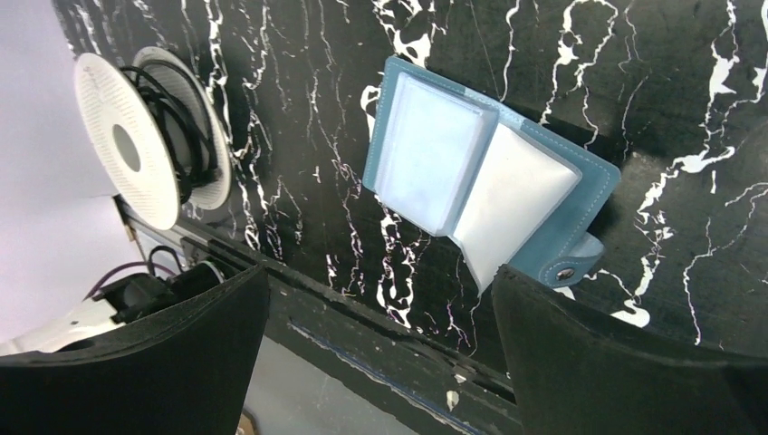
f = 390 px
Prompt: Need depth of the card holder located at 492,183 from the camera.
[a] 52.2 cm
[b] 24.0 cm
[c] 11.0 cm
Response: [b]

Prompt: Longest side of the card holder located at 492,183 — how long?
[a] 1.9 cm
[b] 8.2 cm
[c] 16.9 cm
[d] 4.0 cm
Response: [c]

